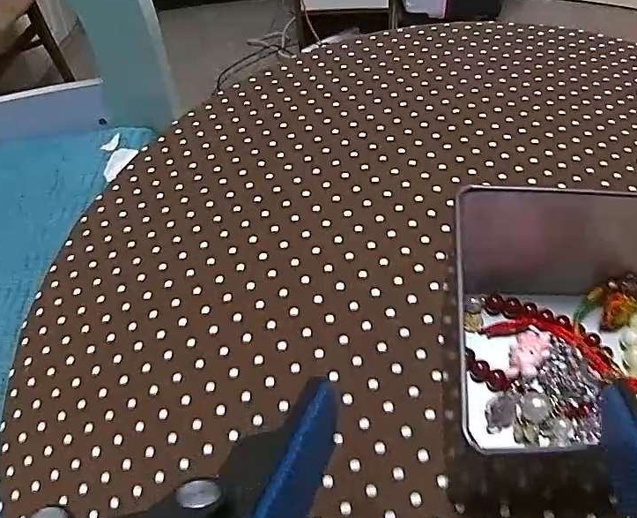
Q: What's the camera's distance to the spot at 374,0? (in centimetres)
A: Approximately 147.9 cm
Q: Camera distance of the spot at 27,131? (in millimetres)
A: Approximately 798 mm
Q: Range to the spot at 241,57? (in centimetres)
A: Approximately 173.9 cm
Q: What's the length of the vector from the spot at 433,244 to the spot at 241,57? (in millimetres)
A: Approximately 1660 mm
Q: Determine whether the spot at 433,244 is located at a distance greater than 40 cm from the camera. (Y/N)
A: N
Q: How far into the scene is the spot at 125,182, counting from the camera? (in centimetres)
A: Approximately 30.7 cm
